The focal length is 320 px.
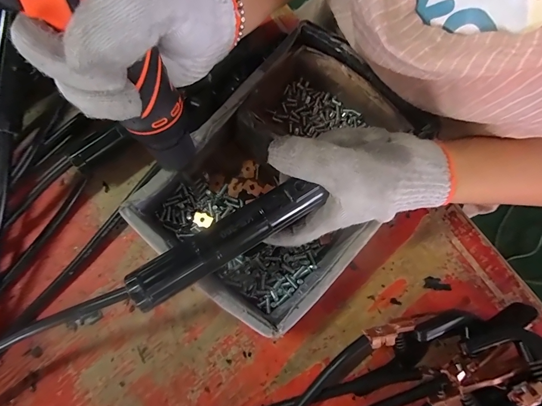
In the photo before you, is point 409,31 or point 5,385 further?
point 5,385

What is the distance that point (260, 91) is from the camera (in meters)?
0.307

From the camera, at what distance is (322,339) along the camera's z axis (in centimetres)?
30.0

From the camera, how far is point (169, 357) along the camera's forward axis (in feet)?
0.965

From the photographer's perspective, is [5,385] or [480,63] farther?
[5,385]

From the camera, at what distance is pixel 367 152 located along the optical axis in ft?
0.725

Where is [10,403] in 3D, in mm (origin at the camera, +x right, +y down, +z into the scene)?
(-234, 180, 287)

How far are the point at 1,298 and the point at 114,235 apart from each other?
0.386 feet

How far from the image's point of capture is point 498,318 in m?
0.287

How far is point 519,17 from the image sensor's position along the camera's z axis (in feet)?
0.528

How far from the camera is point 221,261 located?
22.6cm

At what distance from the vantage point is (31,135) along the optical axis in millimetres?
287

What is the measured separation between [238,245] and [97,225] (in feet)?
0.590

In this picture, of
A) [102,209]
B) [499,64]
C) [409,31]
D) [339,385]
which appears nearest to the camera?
[499,64]

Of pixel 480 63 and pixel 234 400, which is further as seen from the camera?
pixel 234 400

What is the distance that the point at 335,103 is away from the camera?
1.131ft

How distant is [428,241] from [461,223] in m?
0.042

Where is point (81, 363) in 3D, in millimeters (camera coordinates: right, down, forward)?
(-174, 147, 295)

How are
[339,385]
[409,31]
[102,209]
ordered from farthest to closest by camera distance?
[102,209]
[339,385]
[409,31]

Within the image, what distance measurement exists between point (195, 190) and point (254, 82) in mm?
121

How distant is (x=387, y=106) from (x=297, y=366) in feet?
0.847

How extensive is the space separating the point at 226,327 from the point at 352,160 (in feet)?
0.640

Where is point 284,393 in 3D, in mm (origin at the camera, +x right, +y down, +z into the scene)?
(12, 170, 287)
